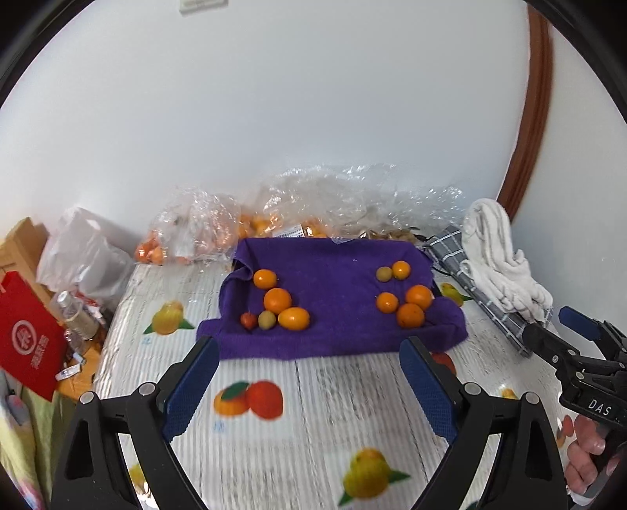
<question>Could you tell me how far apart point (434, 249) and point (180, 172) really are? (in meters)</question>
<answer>0.547</answer>
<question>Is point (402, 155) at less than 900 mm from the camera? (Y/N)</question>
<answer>Y</answer>
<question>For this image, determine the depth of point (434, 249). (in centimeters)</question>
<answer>44.9</answer>
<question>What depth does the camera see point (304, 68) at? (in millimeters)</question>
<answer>315</answer>
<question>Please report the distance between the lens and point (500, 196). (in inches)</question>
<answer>21.1</answer>
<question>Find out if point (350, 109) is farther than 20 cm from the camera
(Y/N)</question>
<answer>Y</answer>
